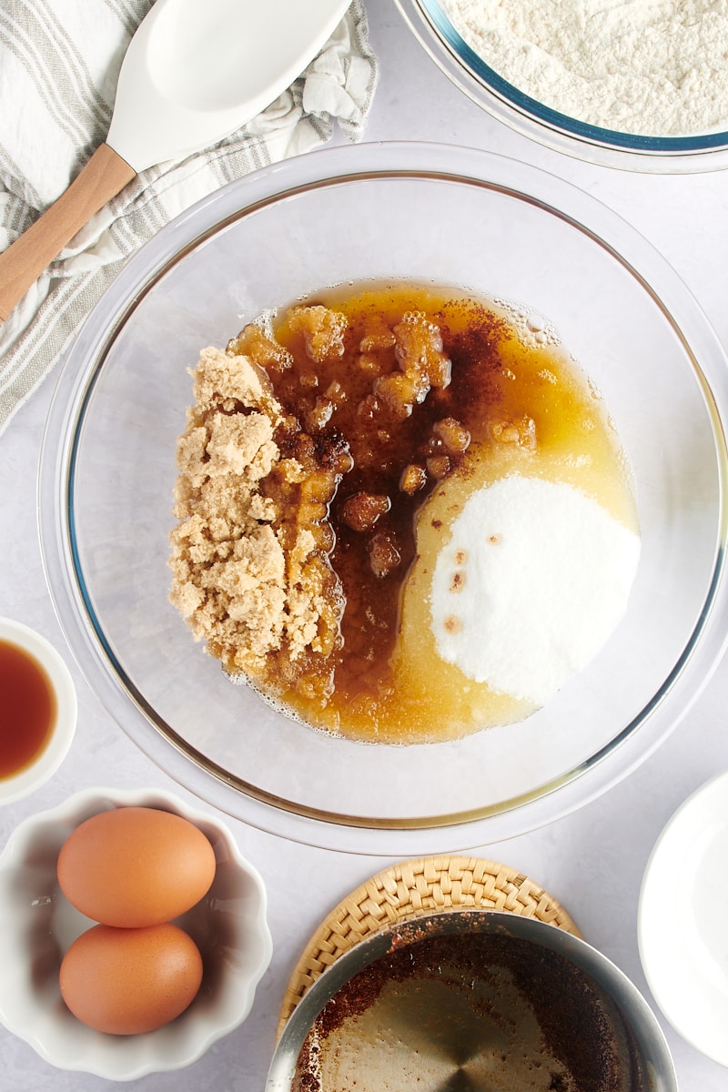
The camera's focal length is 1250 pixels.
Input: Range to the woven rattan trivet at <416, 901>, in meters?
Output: about 0.485 meters
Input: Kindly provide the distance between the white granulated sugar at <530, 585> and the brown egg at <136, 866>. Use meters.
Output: about 0.174 meters
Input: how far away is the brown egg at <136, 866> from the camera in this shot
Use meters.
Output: about 0.453 meters
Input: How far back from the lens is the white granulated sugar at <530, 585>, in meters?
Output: about 0.445 meters
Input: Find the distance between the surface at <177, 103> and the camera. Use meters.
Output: about 0.454 meters
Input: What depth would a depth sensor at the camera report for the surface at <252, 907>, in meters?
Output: about 0.468 meters
